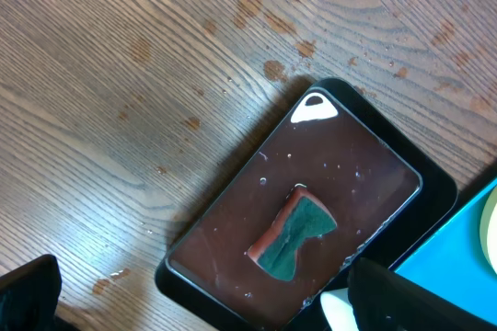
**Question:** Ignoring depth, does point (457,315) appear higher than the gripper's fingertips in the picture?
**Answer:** No.

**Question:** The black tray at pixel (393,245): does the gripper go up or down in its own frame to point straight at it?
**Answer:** For pointing at the black tray at pixel (393,245), the required vertical shift in the gripper's own frame is down.

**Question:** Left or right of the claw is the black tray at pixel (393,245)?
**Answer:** Relative to the end effector, the black tray falls on the right.

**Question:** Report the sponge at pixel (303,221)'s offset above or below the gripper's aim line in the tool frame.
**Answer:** The up/down offset of the sponge at pixel (303,221) from the tool axis, in the tool frame, is 11.3 cm down.

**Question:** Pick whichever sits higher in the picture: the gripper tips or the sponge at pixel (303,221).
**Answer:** In the picture, the sponge at pixel (303,221) appears higher than the gripper tips.

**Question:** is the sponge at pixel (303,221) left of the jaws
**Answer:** no

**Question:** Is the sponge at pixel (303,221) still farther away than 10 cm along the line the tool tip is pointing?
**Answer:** yes

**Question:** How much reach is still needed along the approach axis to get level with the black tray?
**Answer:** The approach-axis offset between the TCP and the black tray is 17.5 cm.

